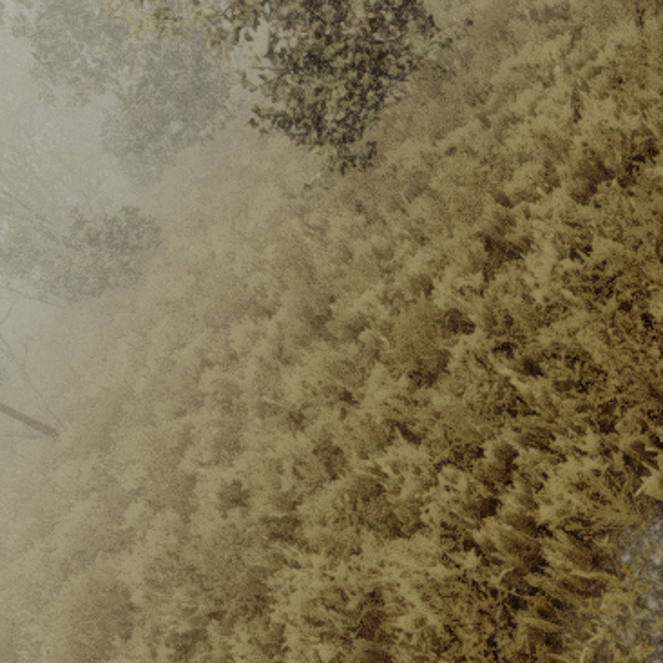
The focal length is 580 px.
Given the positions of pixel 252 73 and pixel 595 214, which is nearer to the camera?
pixel 595 214

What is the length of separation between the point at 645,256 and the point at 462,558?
2344mm

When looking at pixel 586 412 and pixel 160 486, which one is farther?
pixel 160 486

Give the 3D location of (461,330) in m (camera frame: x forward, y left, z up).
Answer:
(5.23, -1.21, 0.01)

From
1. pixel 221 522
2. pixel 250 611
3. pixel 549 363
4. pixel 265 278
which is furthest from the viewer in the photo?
pixel 265 278

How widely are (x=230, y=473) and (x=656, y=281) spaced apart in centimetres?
442

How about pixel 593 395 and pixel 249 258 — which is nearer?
pixel 593 395

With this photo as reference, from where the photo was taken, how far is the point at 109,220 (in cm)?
1480

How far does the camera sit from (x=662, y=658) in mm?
2598

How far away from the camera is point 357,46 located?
6.12 meters

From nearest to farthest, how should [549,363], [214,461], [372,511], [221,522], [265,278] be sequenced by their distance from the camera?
1. [549,363]
2. [372,511]
3. [221,522]
4. [214,461]
5. [265,278]

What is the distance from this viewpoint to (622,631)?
2.80 m

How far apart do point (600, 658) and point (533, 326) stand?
2.29m

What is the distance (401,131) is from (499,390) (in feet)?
16.0

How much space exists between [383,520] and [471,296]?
209cm

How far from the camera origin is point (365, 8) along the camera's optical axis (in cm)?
571

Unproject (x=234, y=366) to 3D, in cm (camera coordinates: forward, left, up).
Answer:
(782, 122, -45)

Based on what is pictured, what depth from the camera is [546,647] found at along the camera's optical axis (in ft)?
9.69

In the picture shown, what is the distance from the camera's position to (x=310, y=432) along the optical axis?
533 centimetres

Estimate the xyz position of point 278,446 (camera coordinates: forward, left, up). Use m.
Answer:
(5.32, 0.45, -1.03)

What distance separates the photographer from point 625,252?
12.2 feet

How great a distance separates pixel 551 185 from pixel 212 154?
41.2 ft

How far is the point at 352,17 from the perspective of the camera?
229 inches
